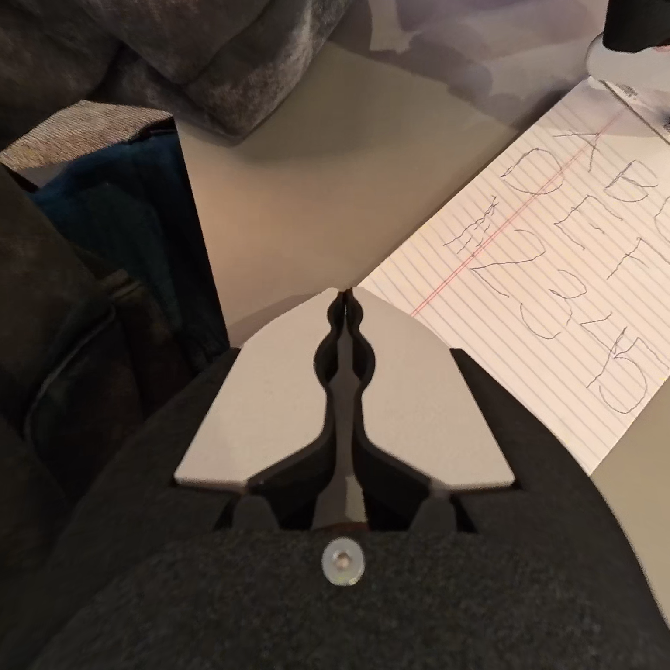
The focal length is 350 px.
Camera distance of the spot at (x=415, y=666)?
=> 4.2 cm
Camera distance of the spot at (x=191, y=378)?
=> 27.1 cm
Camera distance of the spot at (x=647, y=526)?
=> 15.2 cm
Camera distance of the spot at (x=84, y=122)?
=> 92.9 cm
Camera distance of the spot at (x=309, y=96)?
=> 17.0 cm
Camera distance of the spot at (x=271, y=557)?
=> 5.2 cm
